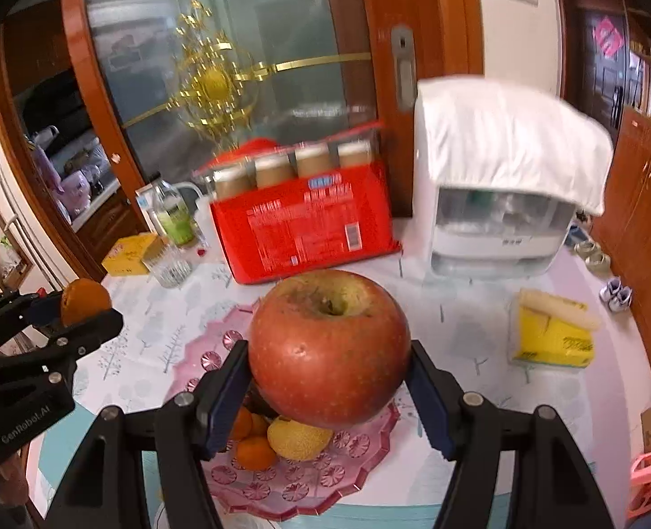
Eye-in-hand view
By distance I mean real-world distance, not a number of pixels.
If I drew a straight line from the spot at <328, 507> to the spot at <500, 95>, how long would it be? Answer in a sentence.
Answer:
The spot at <500, 95> lies at a distance from the spot at <328, 507> of about 0.472 metres.
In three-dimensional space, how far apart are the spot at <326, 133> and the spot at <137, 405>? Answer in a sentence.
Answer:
The real-world distance between the spot at <326, 133> and the spot at <137, 405> is approximately 0.611 metres.
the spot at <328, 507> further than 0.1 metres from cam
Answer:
Yes.
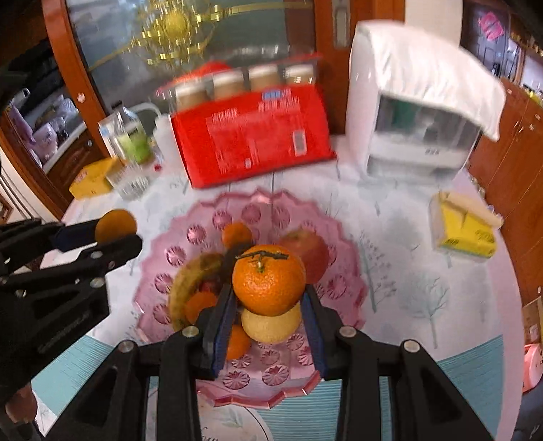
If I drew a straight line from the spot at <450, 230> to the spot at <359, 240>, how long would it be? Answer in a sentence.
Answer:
The spot at <359, 240> lies at a distance from the spot at <450, 230> of about 0.160 metres.
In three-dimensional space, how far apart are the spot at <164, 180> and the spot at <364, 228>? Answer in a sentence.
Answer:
The real-world distance between the spot at <164, 180> and the spot at <364, 228> is approximately 0.433 metres.
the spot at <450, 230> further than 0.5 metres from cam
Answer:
No.
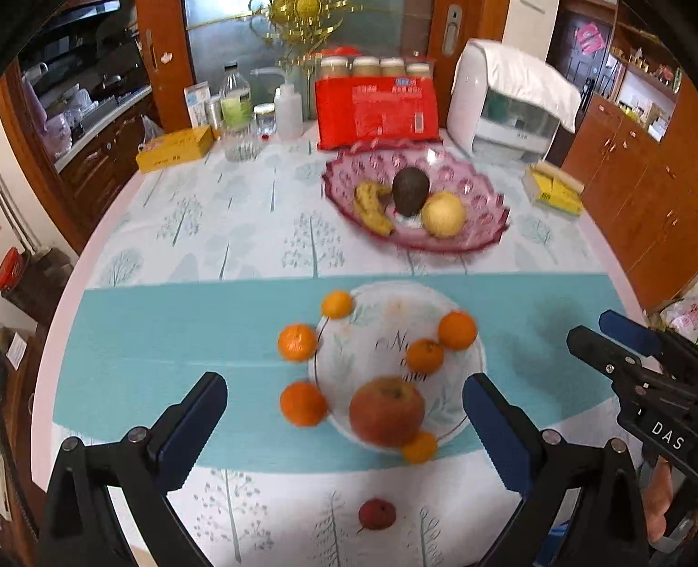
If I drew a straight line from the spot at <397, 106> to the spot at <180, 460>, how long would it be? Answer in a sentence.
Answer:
The spot at <180, 460> lies at a distance from the spot at <397, 106> of about 0.637 metres.
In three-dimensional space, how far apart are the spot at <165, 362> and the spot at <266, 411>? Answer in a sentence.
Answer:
The real-world distance between the spot at <165, 362> and the spot at <266, 411> is approximately 0.140 metres.
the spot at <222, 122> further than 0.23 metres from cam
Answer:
Yes.
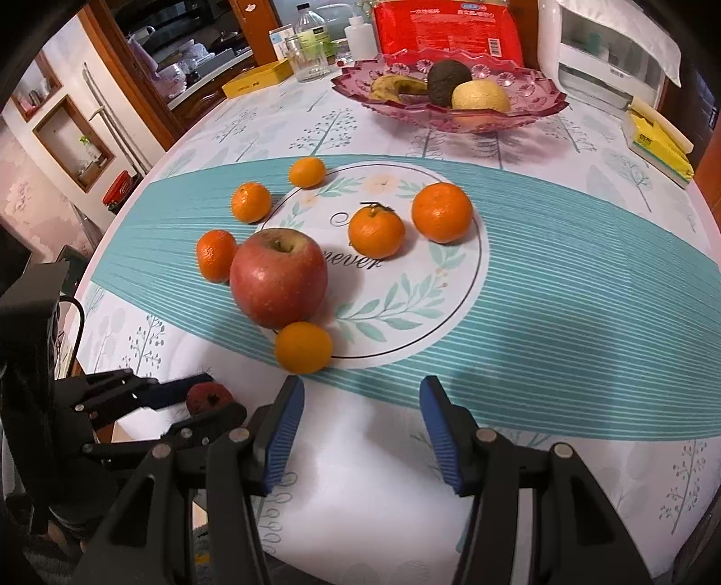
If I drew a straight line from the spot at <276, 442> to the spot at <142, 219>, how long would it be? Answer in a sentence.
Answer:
The spot at <142, 219> lies at a distance from the spot at <276, 442> of about 0.466 metres.
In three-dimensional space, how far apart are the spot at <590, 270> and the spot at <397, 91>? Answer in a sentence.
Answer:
The real-world distance between the spot at <590, 270> and the spot at <397, 91> is approximately 0.269 metres.
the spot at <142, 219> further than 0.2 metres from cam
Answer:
Yes.
